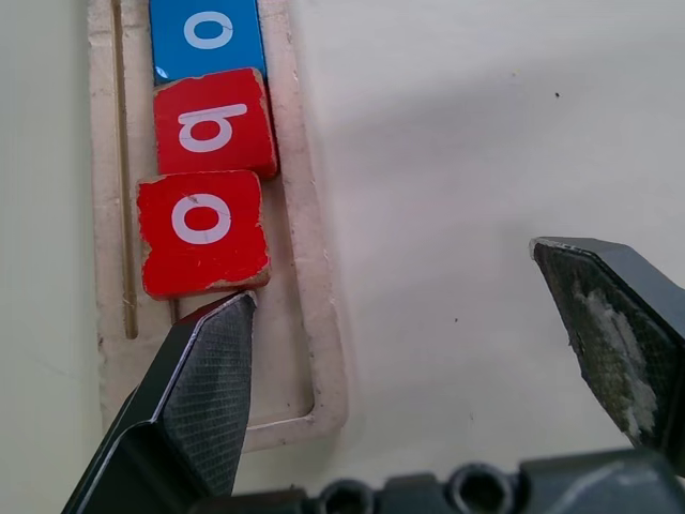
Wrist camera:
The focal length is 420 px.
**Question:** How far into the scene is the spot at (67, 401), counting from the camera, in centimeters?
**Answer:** 10.4 centimeters

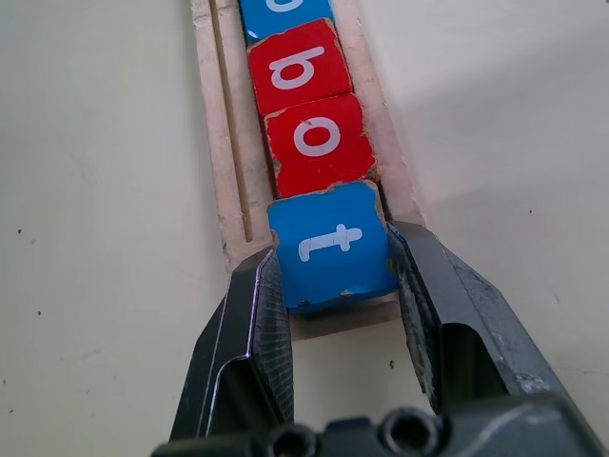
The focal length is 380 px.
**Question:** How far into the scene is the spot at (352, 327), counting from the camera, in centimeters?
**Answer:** 10.9 centimeters

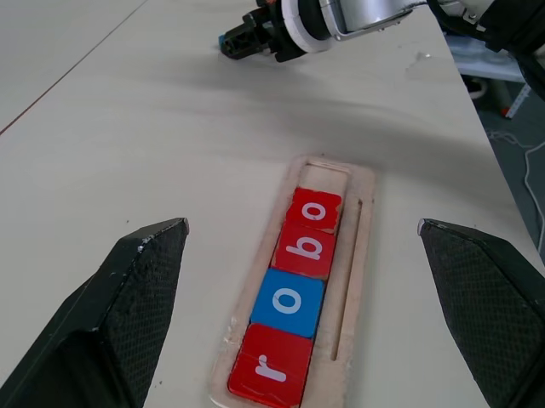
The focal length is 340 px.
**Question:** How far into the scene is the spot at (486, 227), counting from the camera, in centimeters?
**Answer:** 21.6 centimeters

